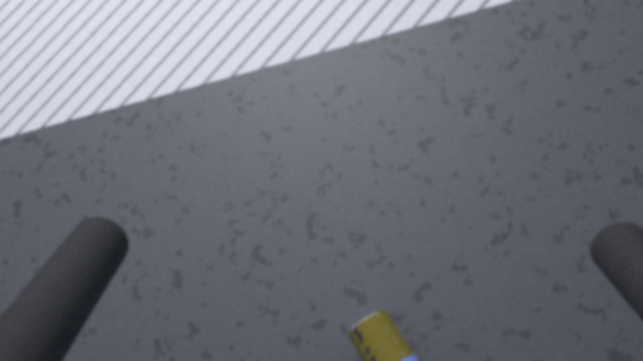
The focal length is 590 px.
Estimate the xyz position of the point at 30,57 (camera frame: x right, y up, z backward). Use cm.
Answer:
(-17.4, 7.4, -34.9)

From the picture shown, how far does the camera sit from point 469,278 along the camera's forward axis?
0.243 metres

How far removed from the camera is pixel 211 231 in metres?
0.278

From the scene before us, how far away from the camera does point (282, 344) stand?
0.252 metres

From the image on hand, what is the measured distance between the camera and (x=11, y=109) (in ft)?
1.109

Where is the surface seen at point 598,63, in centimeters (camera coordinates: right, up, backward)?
(12.4, 5.2, -26.2)

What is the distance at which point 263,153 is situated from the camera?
11.28 inches

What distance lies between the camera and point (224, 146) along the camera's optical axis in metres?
0.293

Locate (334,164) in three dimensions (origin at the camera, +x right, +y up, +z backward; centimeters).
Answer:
(0.6, 0.8, -27.6)

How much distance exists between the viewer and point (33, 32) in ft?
1.167

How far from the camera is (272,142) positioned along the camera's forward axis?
28.7 centimetres

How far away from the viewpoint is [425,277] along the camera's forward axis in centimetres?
24.8
